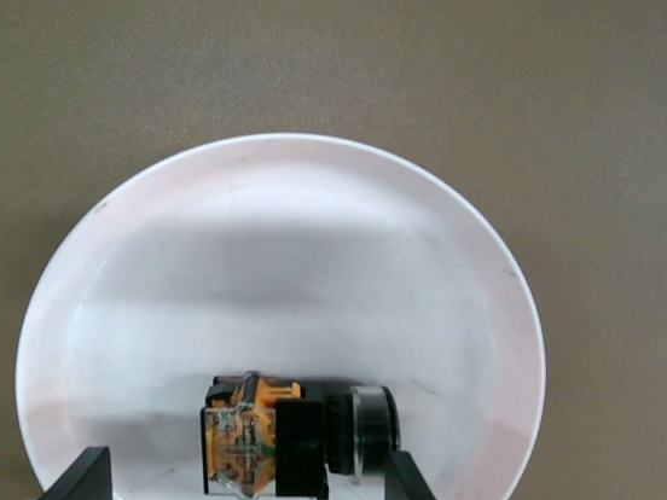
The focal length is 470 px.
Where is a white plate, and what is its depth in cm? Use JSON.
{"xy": [256, 240], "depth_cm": 16.8}
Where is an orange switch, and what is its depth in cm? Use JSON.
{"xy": [280, 440], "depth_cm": 15.5}
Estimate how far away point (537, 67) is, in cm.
16.2
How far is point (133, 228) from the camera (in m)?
0.159
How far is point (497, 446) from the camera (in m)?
0.177
